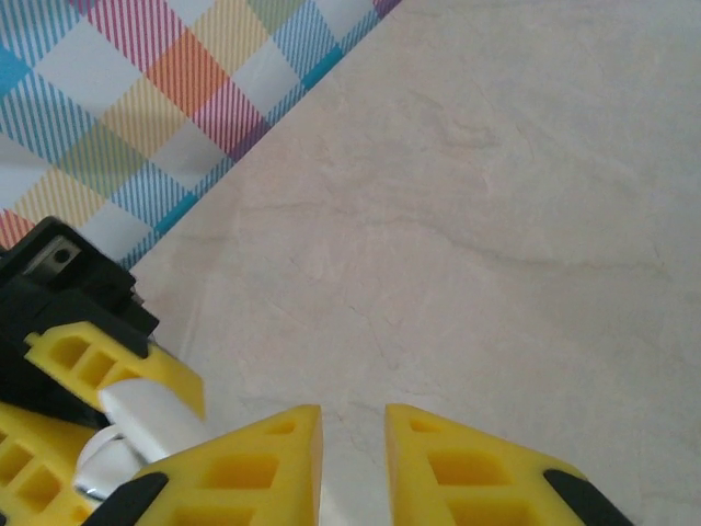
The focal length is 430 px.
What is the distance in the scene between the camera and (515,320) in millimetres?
376

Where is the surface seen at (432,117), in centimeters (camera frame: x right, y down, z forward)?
(10.6, -18.0, 52.7)

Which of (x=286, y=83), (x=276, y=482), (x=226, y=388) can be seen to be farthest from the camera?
(x=286, y=83)

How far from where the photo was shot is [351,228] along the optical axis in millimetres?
507

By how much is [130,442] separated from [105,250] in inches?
26.06

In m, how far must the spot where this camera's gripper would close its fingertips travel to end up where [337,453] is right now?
0.333

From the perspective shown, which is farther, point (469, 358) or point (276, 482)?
point (469, 358)

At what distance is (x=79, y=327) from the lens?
14.4 centimetres

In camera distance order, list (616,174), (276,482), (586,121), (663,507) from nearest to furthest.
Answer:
(276,482)
(663,507)
(616,174)
(586,121)

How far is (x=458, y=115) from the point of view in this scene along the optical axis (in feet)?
1.671

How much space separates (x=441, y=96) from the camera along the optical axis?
53.5 centimetres

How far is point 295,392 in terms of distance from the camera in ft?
1.455

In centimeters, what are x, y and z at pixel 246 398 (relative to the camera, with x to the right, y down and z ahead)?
(-10.7, 14.5, 46.7)

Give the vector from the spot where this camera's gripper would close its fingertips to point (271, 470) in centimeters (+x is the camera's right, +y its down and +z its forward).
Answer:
(-1.4, -0.2, -2.3)

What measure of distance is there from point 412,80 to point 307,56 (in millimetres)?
218

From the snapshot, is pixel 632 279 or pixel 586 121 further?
pixel 586 121

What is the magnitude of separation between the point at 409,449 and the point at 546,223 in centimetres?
38.4

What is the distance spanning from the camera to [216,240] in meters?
0.608

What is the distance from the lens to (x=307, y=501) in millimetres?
70

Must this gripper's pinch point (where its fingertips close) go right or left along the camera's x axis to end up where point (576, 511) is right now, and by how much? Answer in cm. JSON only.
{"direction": "right", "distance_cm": 2.7}

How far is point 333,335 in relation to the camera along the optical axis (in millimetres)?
453

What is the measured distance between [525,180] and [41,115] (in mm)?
587

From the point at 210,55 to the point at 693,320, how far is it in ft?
2.103

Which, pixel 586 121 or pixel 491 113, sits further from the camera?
pixel 491 113

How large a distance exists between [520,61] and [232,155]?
456mm

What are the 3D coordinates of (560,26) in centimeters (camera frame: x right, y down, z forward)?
(25.2, -27.9, 49.9)

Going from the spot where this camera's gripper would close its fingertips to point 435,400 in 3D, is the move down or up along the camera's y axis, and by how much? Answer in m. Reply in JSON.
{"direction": "down", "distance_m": 0.084}
